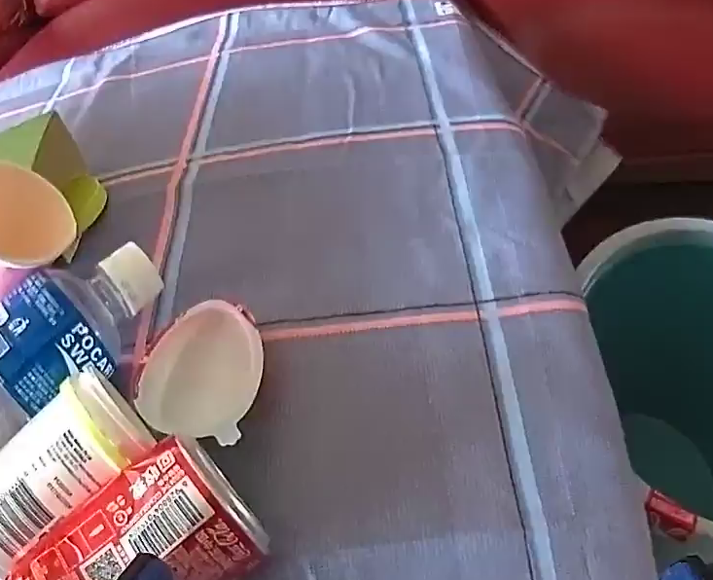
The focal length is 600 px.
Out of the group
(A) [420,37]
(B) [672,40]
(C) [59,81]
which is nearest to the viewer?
(A) [420,37]

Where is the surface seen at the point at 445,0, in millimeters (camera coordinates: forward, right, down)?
(512, 76, -275)

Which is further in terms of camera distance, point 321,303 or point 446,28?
point 446,28

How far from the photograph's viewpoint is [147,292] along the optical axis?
27.2 centimetres

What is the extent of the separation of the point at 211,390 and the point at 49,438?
0.072 m

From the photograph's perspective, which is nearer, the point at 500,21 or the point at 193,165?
the point at 193,165

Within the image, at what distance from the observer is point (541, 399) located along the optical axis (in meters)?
0.246

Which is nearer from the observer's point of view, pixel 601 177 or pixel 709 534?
pixel 709 534

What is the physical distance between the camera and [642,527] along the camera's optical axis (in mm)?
206

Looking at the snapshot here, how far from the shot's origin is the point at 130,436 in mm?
209

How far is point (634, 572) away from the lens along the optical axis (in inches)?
7.60

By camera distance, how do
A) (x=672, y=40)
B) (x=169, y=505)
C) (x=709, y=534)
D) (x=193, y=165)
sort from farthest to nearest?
(x=672, y=40)
(x=193, y=165)
(x=709, y=534)
(x=169, y=505)

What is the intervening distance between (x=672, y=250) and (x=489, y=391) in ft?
0.719

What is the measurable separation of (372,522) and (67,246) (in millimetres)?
195

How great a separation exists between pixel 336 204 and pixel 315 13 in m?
0.277

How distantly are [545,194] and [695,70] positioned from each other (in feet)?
1.336

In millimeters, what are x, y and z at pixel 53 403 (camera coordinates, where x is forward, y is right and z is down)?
(213, -121, 40)

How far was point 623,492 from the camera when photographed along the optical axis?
21.5 cm

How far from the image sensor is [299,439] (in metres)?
0.247

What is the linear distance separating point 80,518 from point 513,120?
0.343 metres

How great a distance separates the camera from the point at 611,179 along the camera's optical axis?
0.586 m

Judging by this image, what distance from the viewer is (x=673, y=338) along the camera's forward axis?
43.6cm

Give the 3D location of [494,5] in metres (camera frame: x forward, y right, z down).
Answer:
(0.667, 0.158, -0.358)
